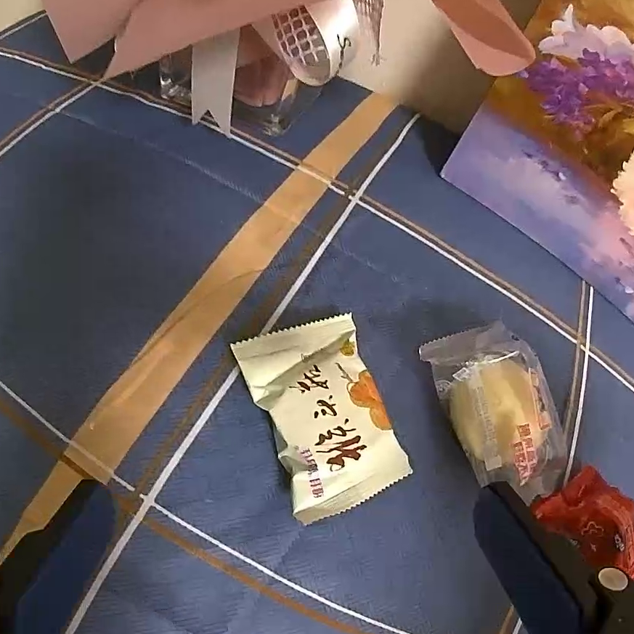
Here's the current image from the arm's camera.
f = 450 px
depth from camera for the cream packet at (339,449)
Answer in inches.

8 inches

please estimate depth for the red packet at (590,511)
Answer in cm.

19 centimeters

